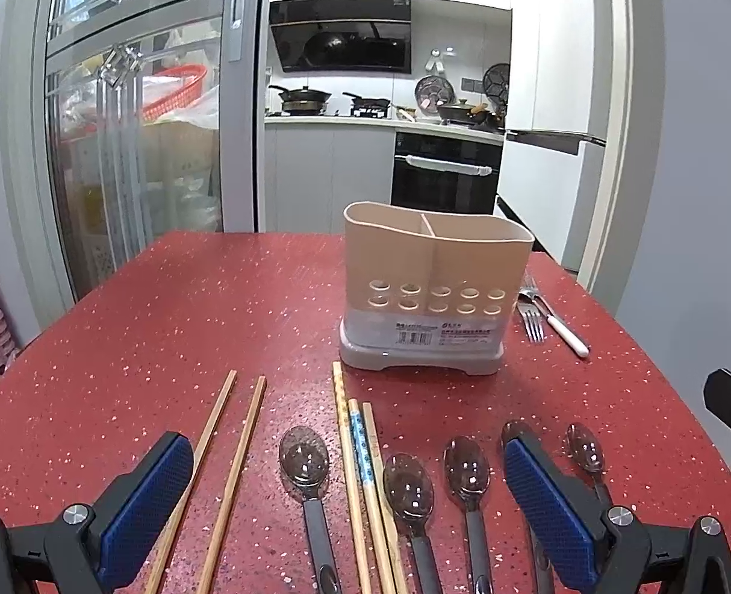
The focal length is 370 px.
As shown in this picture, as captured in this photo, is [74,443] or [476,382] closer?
[74,443]

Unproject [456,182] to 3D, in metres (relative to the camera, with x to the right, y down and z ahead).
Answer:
(0.501, -0.633, 1.948)

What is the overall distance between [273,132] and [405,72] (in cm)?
97.4

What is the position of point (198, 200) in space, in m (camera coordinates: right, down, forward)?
(-0.406, -0.244, 0.828)

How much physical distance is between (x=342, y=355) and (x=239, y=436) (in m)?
0.130

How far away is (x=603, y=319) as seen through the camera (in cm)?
46.6

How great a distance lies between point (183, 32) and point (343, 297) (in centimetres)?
64.4

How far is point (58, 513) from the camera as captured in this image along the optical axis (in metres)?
0.158

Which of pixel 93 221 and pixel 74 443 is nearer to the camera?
pixel 74 443

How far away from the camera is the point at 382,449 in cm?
25.9

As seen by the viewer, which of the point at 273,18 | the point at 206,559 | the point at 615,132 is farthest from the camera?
the point at 273,18

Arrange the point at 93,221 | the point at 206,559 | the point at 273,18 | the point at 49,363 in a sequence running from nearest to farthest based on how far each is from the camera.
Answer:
the point at 206,559
the point at 49,363
the point at 93,221
the point at 273,18

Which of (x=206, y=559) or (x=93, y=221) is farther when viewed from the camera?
(x=93, y=221)

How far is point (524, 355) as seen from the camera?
380 mm

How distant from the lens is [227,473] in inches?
8.79

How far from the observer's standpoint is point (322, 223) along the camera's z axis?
219.5cm

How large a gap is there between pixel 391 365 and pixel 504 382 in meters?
0.113

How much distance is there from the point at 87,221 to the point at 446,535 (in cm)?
110.3

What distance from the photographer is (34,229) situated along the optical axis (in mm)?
752

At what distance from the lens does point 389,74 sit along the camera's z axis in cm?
217.2

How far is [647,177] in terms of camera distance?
1.504ft

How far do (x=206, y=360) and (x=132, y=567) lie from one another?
29.8 cm

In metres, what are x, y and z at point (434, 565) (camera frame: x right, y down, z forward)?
(0.043, 0.155, 0.173)
